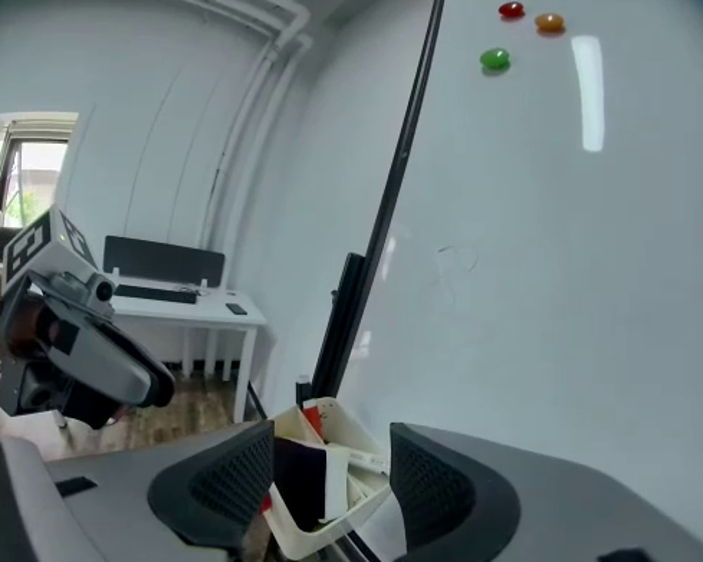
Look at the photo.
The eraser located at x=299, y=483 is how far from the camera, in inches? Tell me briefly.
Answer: From the lens, the eraser located at x=299, y=483 is about 4.7 inches away.
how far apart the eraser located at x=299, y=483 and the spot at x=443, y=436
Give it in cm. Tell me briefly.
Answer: The distance from the eraser located at x=299, y=483 to the spot at x=443, y=436 is 13.0 centimeters.
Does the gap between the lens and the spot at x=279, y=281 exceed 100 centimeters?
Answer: yep
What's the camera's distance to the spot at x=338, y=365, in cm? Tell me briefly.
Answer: The spot at x=338, y=365 appears at a camera distance of 23.5 centimeters.
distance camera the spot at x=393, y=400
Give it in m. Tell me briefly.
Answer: The spot at x=393, y=400 lies at roughly 0.176 meters from the camera.
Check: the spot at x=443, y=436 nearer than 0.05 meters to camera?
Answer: nope
